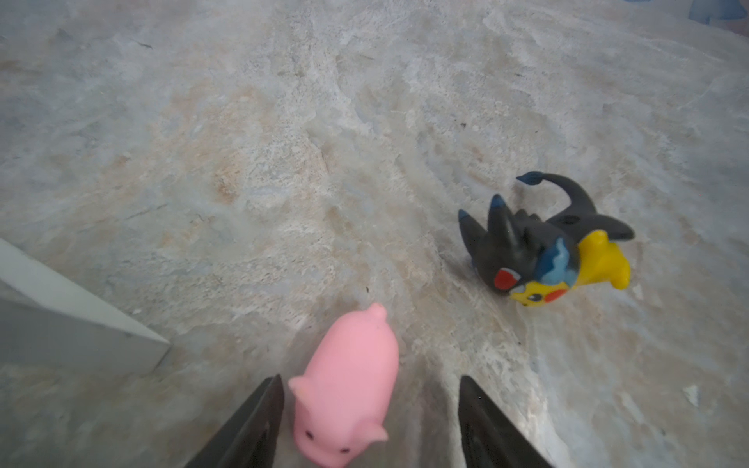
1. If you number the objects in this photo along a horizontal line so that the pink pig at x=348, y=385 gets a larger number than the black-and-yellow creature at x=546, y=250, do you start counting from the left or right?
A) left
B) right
B
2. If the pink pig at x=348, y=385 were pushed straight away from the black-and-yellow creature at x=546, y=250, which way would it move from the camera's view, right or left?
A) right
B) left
B
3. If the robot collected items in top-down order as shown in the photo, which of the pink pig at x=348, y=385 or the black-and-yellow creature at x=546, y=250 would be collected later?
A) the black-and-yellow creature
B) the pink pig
B
